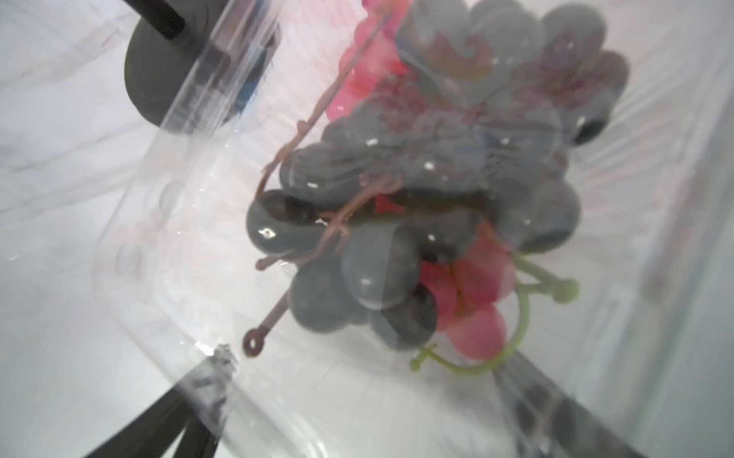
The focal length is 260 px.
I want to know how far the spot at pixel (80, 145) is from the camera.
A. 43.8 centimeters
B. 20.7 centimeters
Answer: B.
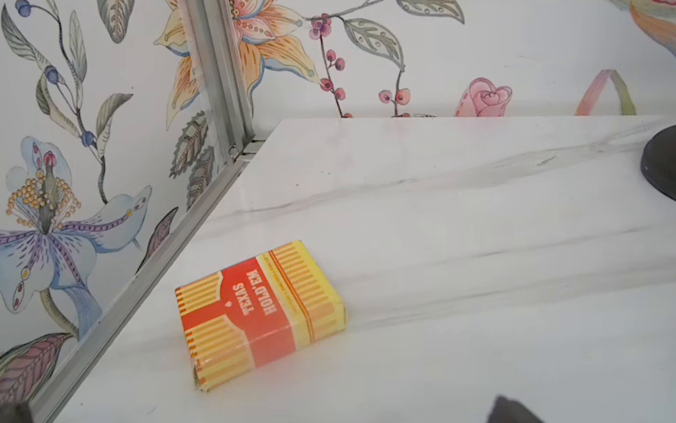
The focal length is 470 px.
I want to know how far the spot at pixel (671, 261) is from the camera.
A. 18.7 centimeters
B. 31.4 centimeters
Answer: B.
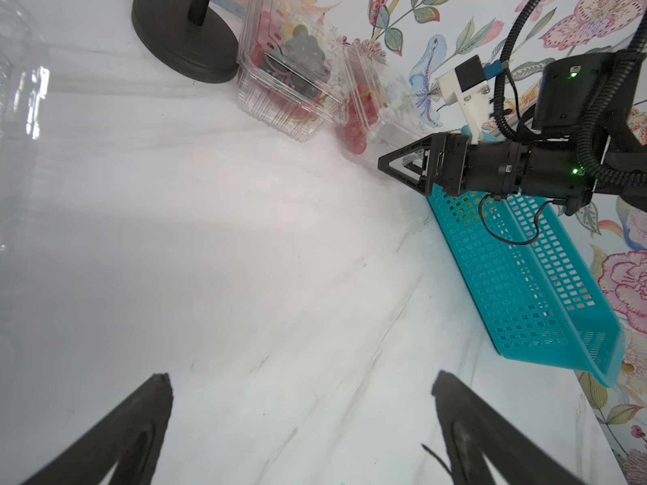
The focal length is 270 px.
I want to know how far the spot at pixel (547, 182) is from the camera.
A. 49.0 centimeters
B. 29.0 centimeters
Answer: B.
